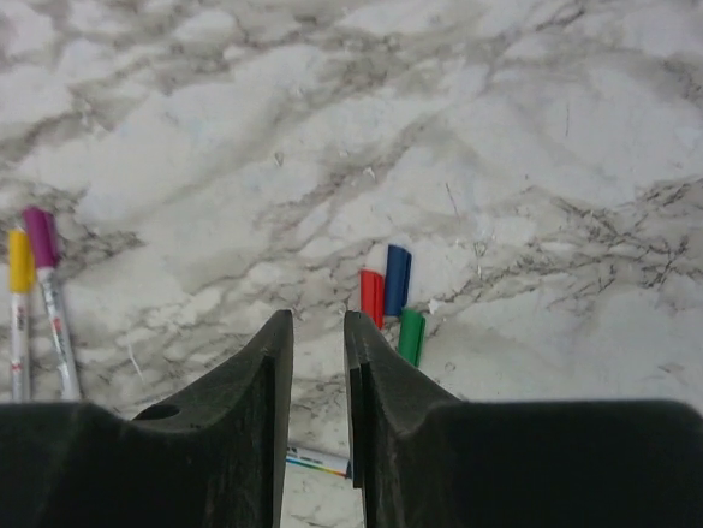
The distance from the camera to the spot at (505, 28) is 29.0 centimetres.
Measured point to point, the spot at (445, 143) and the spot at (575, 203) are 8.4 centimetres apart.
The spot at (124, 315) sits 30.1 centimetres from the camera.
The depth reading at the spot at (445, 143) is 28.9 centimetres.
